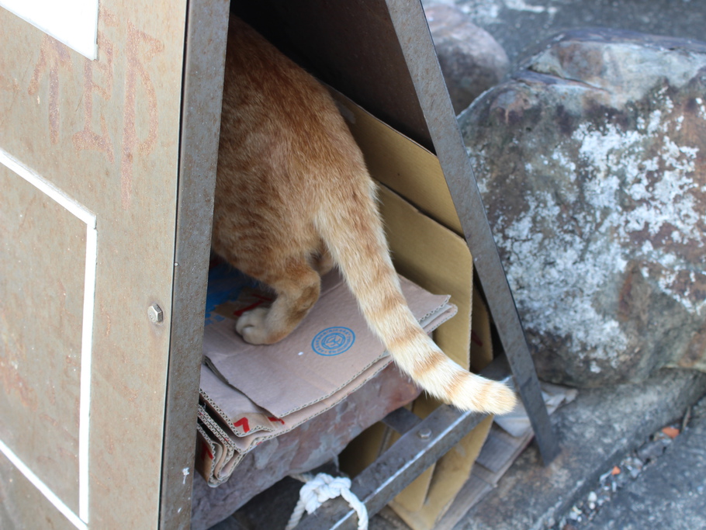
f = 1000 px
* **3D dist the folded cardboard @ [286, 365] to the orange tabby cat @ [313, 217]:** 16.1 centimeters.
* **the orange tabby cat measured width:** 16.1 centimeters.
